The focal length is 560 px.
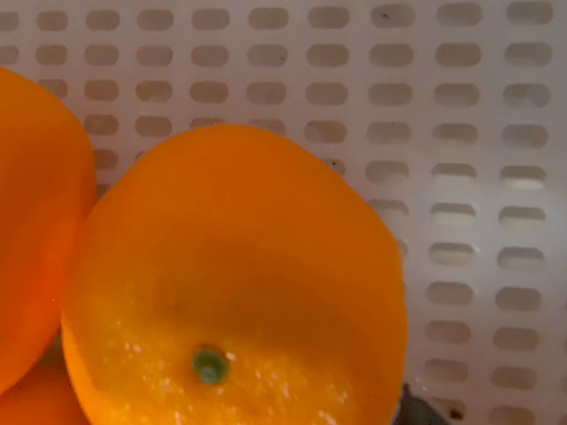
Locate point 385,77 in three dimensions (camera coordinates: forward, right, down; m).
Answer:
(0.160, 0.026, -0.035)

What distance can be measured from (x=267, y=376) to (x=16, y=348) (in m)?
0.054

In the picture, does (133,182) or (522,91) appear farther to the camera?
(522,91)

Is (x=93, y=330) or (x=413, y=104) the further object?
(x=413, y=104)

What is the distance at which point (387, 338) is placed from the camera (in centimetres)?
11.6

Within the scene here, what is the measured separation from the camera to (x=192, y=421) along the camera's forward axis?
11.0 centimetres

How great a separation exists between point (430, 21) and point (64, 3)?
0.344 ft

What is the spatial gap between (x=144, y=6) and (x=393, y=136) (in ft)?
0.259

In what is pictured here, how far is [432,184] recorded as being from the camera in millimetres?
165

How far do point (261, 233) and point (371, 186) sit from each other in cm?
6.3

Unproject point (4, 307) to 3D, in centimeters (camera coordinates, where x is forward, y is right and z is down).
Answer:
(10.8, -5.7, 1.9)

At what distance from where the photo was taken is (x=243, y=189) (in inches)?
4.38

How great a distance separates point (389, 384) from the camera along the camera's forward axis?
0.386 ft

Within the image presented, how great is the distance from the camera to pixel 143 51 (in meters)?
0.157

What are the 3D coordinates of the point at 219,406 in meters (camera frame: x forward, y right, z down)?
(0.109, -0.013, 0.033)

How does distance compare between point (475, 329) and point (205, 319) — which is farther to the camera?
point (475, 329)

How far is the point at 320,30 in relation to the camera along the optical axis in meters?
0.157

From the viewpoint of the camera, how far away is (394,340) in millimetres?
118

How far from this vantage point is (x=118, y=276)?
10.7 cm

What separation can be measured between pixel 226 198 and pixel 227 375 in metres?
0.031

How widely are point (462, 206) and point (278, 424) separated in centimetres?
8.2
